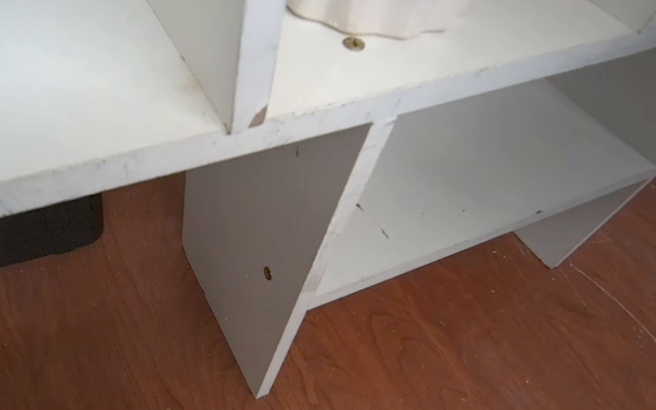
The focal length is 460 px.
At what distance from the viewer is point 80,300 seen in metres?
0.330

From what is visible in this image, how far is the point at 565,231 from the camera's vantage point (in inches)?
18.90

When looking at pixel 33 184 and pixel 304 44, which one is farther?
pixel 304 44

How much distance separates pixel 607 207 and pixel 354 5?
0.359m

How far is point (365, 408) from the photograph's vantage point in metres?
0.352

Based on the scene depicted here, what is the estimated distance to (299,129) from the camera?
0.147 meters

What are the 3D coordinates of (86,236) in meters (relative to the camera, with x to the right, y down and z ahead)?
(-0.205, 0.024, 0.355)

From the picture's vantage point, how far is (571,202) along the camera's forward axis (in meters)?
0.371

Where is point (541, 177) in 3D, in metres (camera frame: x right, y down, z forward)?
(0.144, -0.015, 0.378)

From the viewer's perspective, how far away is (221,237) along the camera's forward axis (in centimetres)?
30.9

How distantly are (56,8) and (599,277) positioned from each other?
0.515m

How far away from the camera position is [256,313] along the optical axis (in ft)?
0.949

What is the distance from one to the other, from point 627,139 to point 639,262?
0.534 ft

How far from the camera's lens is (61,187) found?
10.7 cm

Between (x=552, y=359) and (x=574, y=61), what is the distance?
0.292 metres

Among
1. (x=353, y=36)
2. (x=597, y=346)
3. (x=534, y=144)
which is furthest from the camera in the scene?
(x=597, y=346)

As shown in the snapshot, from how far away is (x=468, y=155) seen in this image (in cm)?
37.4

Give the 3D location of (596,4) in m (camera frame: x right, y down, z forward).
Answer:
(0.107, -0.077, 0.236)

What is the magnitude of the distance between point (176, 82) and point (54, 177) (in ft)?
0.156

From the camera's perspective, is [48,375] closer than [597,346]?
Yes

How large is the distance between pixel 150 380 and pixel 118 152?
25.1 cm

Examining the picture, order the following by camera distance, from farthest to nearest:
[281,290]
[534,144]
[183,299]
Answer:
[534,144], [183,299], [281,290]
